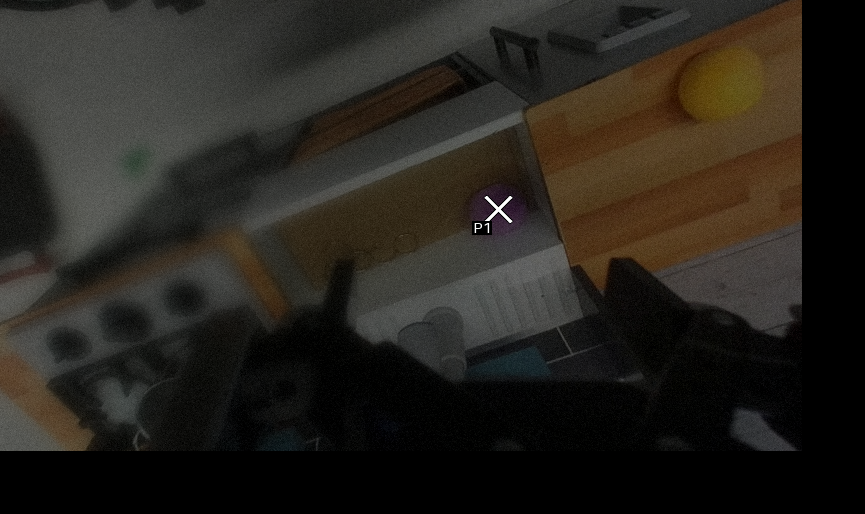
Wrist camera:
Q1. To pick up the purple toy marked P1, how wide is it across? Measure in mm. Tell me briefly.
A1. Looks like 73 millimeters.

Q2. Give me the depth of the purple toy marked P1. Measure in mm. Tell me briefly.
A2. Approximately 581 millimeters.

